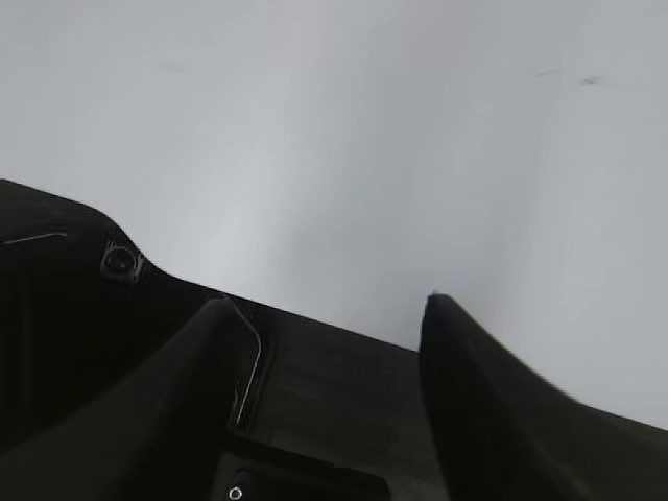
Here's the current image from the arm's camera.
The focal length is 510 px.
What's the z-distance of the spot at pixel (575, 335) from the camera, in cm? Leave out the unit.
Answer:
26.6
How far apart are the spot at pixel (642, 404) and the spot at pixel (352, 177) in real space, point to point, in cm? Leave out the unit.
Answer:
19.0
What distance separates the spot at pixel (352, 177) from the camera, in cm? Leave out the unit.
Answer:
26.4
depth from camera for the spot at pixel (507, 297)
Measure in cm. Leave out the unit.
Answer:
26.6
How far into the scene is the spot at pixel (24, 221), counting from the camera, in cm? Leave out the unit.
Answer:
26.4
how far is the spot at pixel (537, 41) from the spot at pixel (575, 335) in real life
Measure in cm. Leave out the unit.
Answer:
15.2
